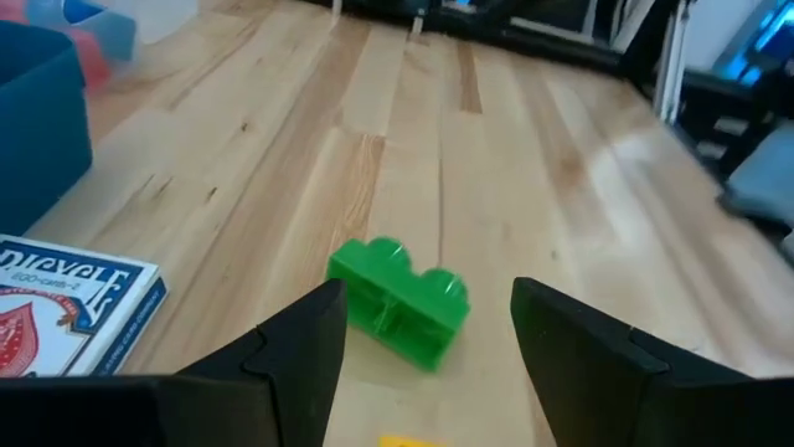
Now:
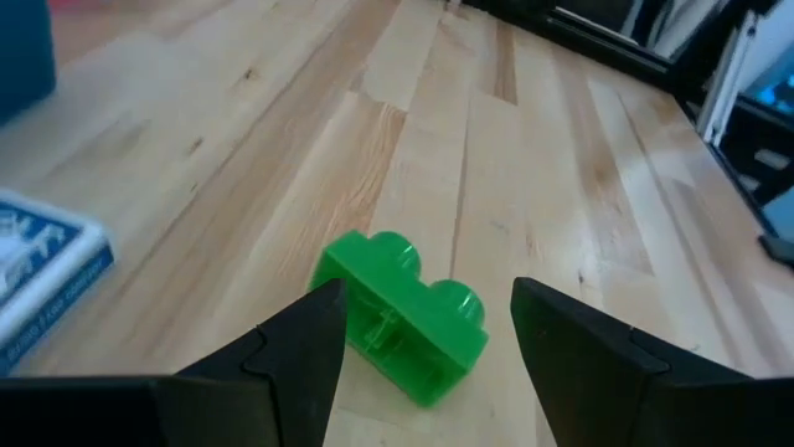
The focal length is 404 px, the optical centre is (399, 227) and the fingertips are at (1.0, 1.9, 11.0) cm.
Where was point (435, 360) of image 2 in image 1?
[432, 334]
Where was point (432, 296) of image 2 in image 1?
[423, 282]
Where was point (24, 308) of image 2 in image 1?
[110, 332]
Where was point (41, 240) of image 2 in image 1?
[113, 282]
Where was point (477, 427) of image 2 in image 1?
[474, 383]
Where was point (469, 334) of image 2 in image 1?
[456, 307]
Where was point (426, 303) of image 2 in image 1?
[419, 288]
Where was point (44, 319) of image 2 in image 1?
[125, 339]
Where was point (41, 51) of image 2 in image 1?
[82, 136]
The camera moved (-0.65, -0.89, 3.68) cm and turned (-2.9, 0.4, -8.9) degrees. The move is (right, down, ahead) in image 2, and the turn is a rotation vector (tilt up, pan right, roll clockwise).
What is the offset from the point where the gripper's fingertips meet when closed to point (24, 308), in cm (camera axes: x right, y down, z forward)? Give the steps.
In image 1: (110, 332)
Lens distortion: small
Corrected for the turn = (110, 332) rotated by (2.9, -0.4, 8.9) degrees = (97, 265)
Disparity in x = 97 - 24 = 73 px
Pixels from centre = 97 - 399 = -302 px
Depth = (focal length * move right - pixels from centre * move ahead) / disparity = (404 * (-0.65) - (-302) * 3.68) / 73 = (-262.6 - (-1111.36)) / 73 = 848.76 / 73 = 11.6 cm
Right of the camera ≈ -10.9 cm
Down from the camera ≈ 2.4 cm
Offset = (right, down, depth) - fingertips = (-10.9, 2.4, 11.6) - (1.0, 1.9, 11.0) = (-11.9, 0.5, 0.6) cm
Would the fingertips close on that exact spot? no
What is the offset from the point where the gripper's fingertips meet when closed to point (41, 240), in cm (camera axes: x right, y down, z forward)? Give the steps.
In image 1: (113, 282)
Lens distortion: small
Corrected for the turn = (113, 282) rotated by (2.9, -0.4, 8.9) degrees = (106, 216)
Disparity in x = 106 - 41 = 65 px
Pixels from centre = 106 - 399 = -293 px
Depth = (focal length * move right - pixels from centre * move ahead) / disparity = (404 * (-0.65) - (-293) * 3.68) / 65 = (-262.6 - (-1078.24)) / 65 = 815.64 / 65 = 12.5 cm
Right of the camera = (x - centre x) * depth / focal length = (41 - 399) * 12.5 / 404 = -11.1 cm
Down from the camera = (y - centre y) * depth / focal length = (240 - 227) * 12.5 / 404 = 0.4 cm
Offset = (right, down, depth) - fingertips = (-11.1, 0.4, 12.5) - (1.0, 1.9, 11.0) = (-12.1, -1.5, 1.5) cm
Would the fingertips close on that exact spot? no
